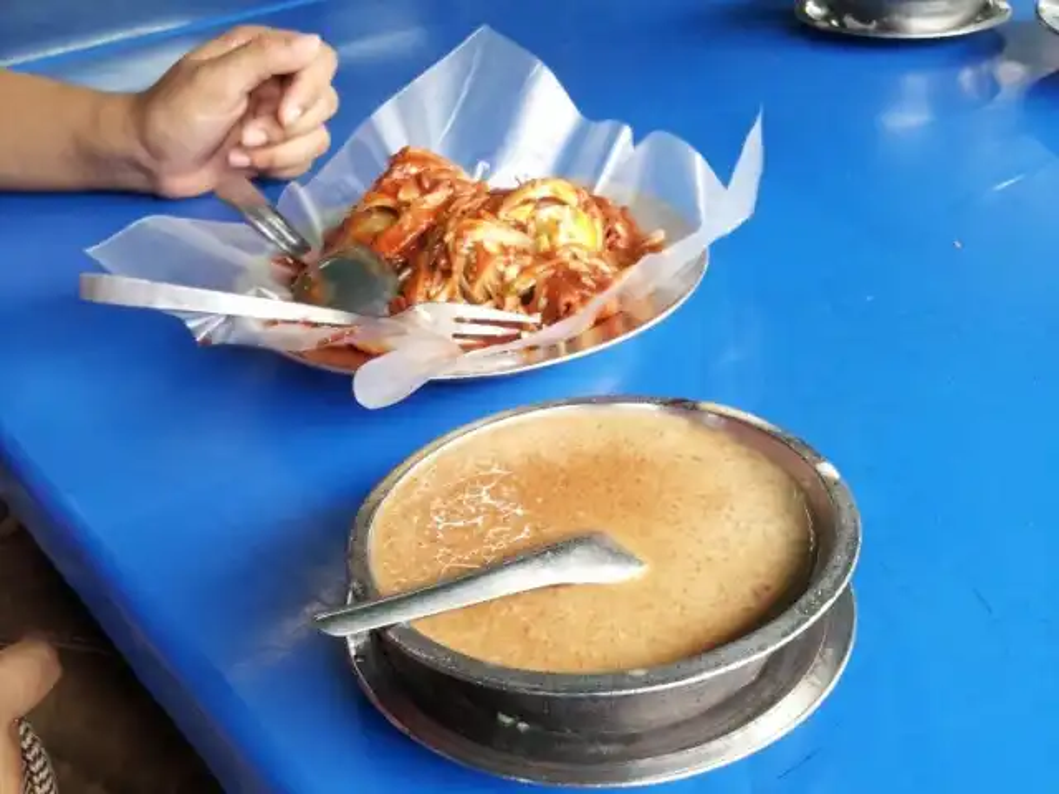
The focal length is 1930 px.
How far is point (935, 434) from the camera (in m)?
0.723
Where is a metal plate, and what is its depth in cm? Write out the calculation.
Pixel: (642, 751)
Endpoints: (404, 731), (836, 682)
Size in pixels = √((836 − 404)² + (731 − 682)²) = 435 px
True size ≈ 12.8 cm
Distance = focal length × true size ÷ size in pixels = 1930 × 12.8 ÷ 435 = 56.8 cm
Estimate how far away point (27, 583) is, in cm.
109.2
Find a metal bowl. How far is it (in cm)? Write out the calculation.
Pixel: (637, 685)
Endpoints: (354, 655), (856, 536)
Size in pixels = √((856 − 354)² + (655 − 536)²) = 516 px
True size ≈ 14.8 cm
Distance = focal length × true size ÷ size in pixels = 1930 × 14.8 ÷ 516 = 55.4 cm
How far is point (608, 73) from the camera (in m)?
1.172
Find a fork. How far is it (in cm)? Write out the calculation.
Pixel: (297, 313)
Endpoints: (81, 290), (535, 323)
Size in pixels = √((535 − 81)² + (323 − 290)²) = 455 px
True size ≈ 18.3 cm
Distance = focal length × true size ÷ size in pixels = 1930 × 18.3 ÷ 455 = 77.6 cm
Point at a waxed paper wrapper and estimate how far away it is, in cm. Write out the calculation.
Pixel: (485, 143)
Endpoints: (103, 267), (758, 138)
Size in pixels = √((758 − 103)² + (267 − 138)²) = 668 px
True size ≈ 33.0 cm
Distance = focal length × true size ÷ size in pixels = 1930 × 33.0 ÷ 668 = 95.3 cm
